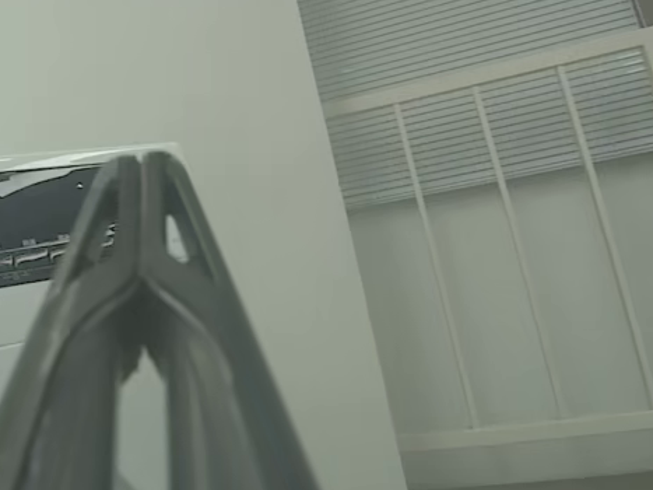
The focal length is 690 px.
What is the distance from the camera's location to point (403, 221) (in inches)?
76.62

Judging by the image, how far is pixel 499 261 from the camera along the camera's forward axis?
190.2 centimetres

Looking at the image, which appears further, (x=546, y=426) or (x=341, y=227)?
(x=546, y=426)

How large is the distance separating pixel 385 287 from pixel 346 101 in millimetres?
508

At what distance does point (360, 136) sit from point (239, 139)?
2.544ft

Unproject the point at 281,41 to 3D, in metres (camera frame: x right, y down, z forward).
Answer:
(-0.081, -0.390, 1.320)

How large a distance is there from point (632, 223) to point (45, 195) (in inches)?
63.80

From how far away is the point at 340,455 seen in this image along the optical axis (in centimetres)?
135.3

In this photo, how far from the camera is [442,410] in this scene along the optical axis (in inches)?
78.75

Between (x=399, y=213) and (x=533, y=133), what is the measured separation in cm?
38.1

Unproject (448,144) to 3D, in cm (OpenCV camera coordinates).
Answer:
(30.4, -26.1, 188.7)

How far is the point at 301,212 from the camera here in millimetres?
1346

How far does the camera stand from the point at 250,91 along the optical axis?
1217 millimetres

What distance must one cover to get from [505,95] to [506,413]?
2.601ft

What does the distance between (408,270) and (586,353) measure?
440mm

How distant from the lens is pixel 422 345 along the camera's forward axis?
198.5 centimetres

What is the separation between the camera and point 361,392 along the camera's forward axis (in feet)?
4.64

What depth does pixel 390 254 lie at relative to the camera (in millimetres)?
1967

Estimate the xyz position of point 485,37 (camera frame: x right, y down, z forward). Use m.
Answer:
(0.405, -0.537, 1.866)
